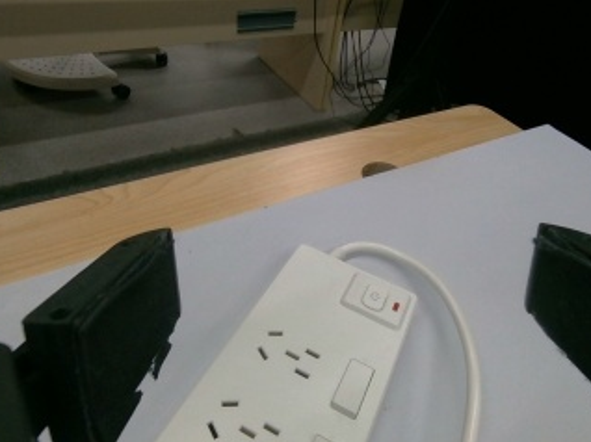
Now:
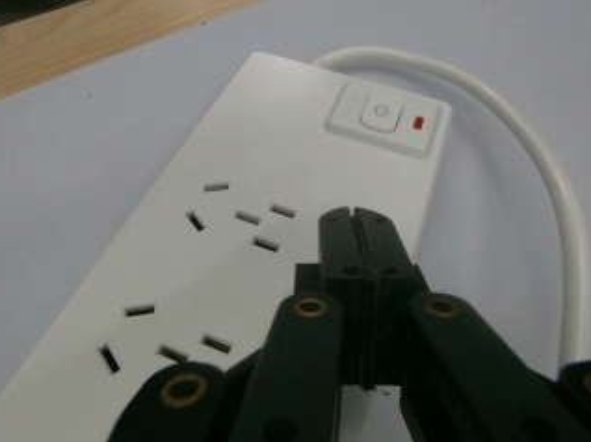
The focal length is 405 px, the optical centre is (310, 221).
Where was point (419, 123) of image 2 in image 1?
[396, 307]
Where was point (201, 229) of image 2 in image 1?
[265, 359]
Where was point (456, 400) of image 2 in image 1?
on the gripper
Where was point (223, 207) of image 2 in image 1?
[279, 346]
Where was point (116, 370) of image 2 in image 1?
[216, 437]
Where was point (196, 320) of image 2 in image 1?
[260, 414]
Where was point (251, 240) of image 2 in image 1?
[294, 369]
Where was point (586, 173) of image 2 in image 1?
[502, 347]
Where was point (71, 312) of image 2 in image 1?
[192, 400]
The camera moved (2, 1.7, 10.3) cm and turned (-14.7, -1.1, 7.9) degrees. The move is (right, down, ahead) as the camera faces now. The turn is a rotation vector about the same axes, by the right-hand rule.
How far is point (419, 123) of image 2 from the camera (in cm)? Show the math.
In image 1: (396, 307)
Lens distortion: small
Corrected for the turn = (396, 307) rotated by (14.7, 1.1, -7.9) degrees = (406, 189)
Disparity in y = 189 - 123 = 66 px
Pixels from centre = 189 - 221 = -32 px
Depth = (focal length × move down - pixels from centre × move ahead) / disparity = (405 × 1.7 - (-32) × 10.3) / 66 = (688.5 - (-329.6)) / 66 = 1018.1 / 66 = 15.4 cm
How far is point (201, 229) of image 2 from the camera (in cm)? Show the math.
In image 1: (265, 359)
Lens distortion: small
Corrected for the turn = (265, 359) rotated by (14.7, 1.1, -7.9) degrees = (286, 254)
Disparity in x = 286 - 201 = 85 px
Pixels from centre = 286 - 310 = -24 px
Depth = (focal length × move right - pixels from centre × move ahead) / disparity = (405 × 2 - (-24) × 10.3) / 85 = (810 - (-247.2)) / 85 = 1057.2 / 85 = 12.4 cm
